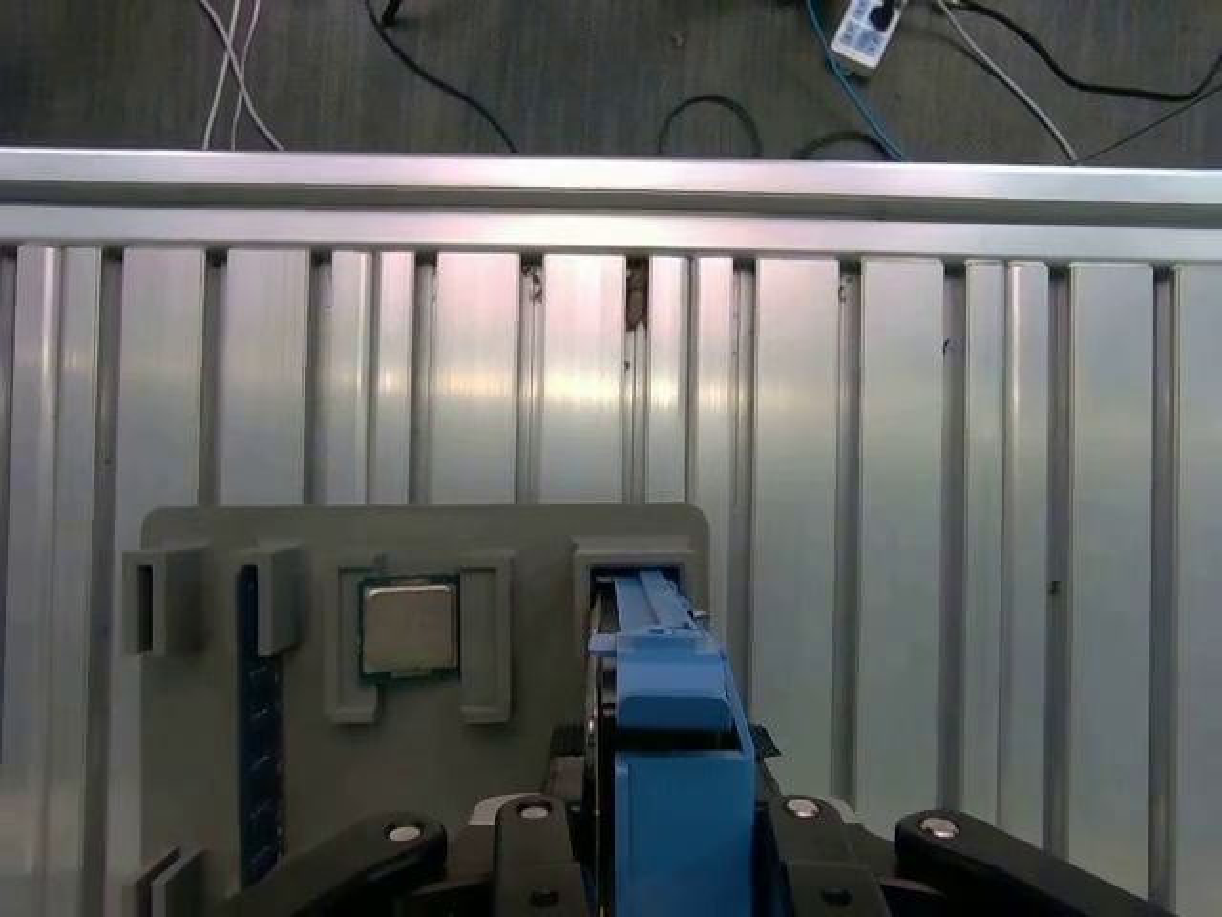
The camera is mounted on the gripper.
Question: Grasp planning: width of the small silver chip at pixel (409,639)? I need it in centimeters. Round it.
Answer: Approximately 3 centimeters.

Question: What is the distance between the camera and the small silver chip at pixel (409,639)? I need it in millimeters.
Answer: The camera is 265 millimeters from the small silver chip at pixel (409,639).

